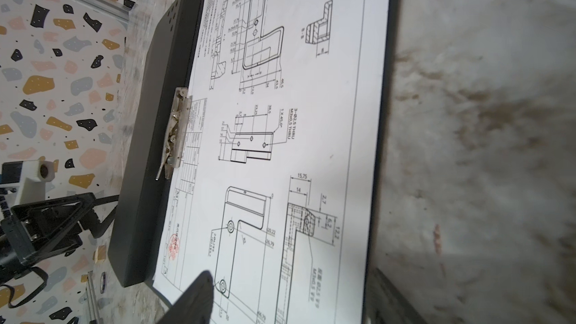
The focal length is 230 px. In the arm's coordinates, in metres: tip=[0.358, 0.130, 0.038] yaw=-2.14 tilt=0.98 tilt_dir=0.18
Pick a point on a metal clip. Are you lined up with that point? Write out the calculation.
Metal clip: at (178, 118)
Spot straight below the gripper: (323, 268)
Error right in the image ≈ -0.198 m
Error up in the image ≈ 0.116 m
Image right, in the arm's axes = (cos(yaw), sin(yaw)) = (cos(-2.14), sin(-2.14)) = (-0.539, -0.842)
Image up, in the arm's axes = (-sin(yaw), cos(yaw)) = (0.842, -0.539)
Move = error right × image right + error up × image up = -0.198 × (-0.539, -0.842) + 0.116 × (0.842, -0.539) = (0.204, 0.104) m
Goal = tip + move = (0.358, 0.130) + (0.204, 0.104) = (0.562, 0.234) m
Distance to move = √(0.204² + 0.104²) = 0.229 m
Lined up (within 0.02 m)? 0.229 ≥ 0.02, so no
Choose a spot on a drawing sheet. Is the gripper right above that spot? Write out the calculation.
Drawing sheet: at (266, 220)
Spot straight below the gripper: (323, 268)
Error right in the image ≈ -0.042 m
Error up in the image ≈ 0.019 m
Image right, in the arm's axes = (cos(yaw), sin(yaw)) = (cos(-2.14), sin(-2.14)) = (-0.539, -0.842)
Image up, in the arm's axes = (-sin(yaw), cos(yaw)) = (0.842, -0.539)
Move = error right × image right + error up × image up = -0.042 × (-0.539, -0.842) + 0.019 × (0.842, -0.539) = (0.039, 0.025) m
Goal = tip + move = (0.358, 0.130) + (0.039, 0.025) = (0.397, 0.155) m
Distance to move = √(0.039² + 0.025²) = 0.046 m
Lined up (within 0.02 m)? 0.046 ≥ 0.02, so no
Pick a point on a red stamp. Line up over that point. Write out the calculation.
Red stamp: at (174, 243)
Spot straight below the gripper: (323, 268)
Error right in the image ≈ -0.188 m
Error up in the image ≈ -0.011 m (measured parallel to the ground, though from here the point appears above the landing spot)
Image right, in the arm's axes = (cos(yaw), sin(yaw)) = (cos(-2.14), sin(-2.14)) = (-0.539, -0.842)
Image up, in the arm's axes = (-sin(yaw), cos(yaw)) = (0.842, -0.539)
Move = error right × image right + error up × image up = -0.188 × (-0.539, -0.842) + (-0.011) × (0.842, -0.539) = (0.092, 0.164) m
Goal = tip + move = (0.358, 0.130) + (0.092, 0.164) = (0.450, 0.294) m
Distance to move = √(0.092² + 0.164²) = 0.188 m
Lined up before the move (within 0.02 m)? 0.188 ≥ 0.02, so no
